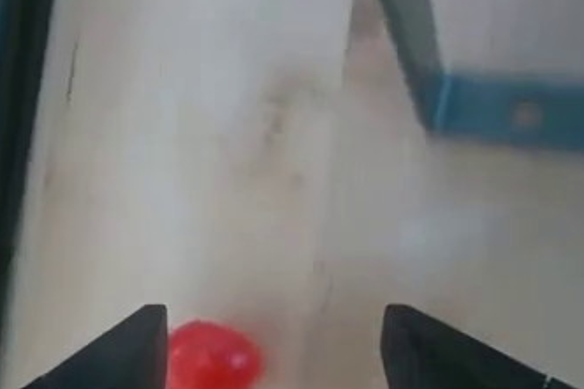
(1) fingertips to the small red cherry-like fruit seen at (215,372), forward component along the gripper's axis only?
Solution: 0.018 m
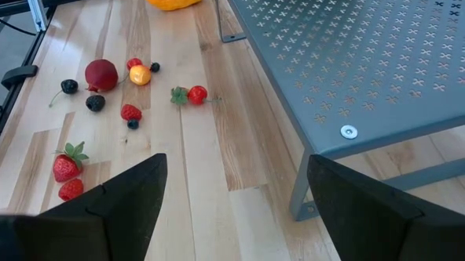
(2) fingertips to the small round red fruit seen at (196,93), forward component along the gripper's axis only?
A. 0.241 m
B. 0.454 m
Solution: A
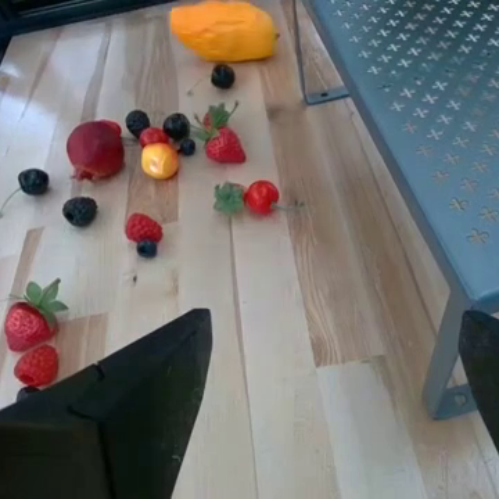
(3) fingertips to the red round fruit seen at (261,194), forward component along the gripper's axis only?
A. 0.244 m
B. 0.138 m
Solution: A
